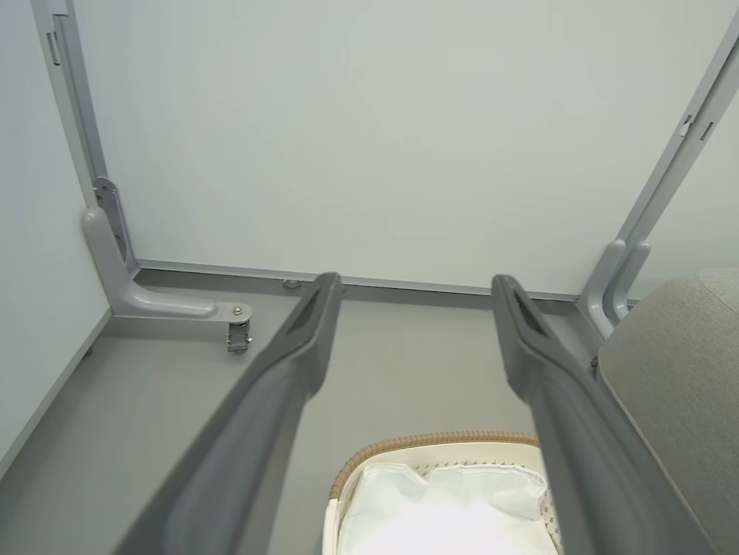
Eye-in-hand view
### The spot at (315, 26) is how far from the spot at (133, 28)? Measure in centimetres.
25.0 centimetres

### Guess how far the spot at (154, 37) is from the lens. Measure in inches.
21.4 inches

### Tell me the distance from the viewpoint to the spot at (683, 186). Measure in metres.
0.680 metres

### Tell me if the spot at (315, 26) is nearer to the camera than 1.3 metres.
yes

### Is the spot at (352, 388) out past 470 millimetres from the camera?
yes

